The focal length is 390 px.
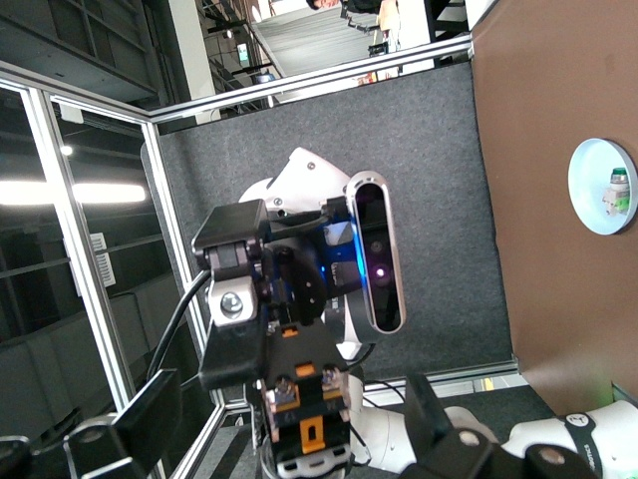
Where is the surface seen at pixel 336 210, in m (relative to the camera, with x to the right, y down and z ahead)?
(0.010, -0.022, 0.270)

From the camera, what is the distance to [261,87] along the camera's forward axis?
1.398 meters

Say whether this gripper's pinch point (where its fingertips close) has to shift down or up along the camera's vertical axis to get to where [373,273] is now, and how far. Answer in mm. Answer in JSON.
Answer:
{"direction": "up", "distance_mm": 37}

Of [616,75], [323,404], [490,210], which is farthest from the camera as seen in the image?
[490,210]

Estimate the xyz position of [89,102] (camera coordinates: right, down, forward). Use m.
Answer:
(-0.662, -0.396, 1.090)

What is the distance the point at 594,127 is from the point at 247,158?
3.796ft

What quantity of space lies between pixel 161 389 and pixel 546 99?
3.360ft

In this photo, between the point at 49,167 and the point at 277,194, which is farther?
the point at 49,167

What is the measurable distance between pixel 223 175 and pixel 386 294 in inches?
55.08

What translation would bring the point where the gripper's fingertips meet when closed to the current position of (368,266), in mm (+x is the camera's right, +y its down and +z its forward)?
(43, -42, 103)

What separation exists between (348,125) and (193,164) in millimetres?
644

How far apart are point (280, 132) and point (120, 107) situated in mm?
561

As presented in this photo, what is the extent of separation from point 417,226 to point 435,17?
1.319 meters

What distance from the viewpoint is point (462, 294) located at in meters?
1.475

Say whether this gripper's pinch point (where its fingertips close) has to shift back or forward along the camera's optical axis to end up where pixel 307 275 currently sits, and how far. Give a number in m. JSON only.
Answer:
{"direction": "forward", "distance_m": 0.086}

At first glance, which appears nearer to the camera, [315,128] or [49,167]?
[49,167]

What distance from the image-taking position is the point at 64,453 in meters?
0.099

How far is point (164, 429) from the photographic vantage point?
13.4 cm

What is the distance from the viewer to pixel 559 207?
3.017ft

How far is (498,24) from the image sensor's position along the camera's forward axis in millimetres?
1062

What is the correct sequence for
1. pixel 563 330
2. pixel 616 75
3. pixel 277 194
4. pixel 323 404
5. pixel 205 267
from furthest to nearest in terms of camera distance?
pixel 563 330 > pixel 616 75 > pixel 277 194 > pixel 205 267 > pixel 323 404

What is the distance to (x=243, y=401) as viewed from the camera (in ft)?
5.160

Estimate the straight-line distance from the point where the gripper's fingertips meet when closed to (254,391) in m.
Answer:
0.046

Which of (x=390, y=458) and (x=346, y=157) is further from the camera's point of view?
(x=346, y=157)

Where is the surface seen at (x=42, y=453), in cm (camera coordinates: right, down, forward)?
(-7.5, 5.7, 10.3)

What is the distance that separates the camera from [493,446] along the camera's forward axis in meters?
0.106

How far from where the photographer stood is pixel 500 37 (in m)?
1.063
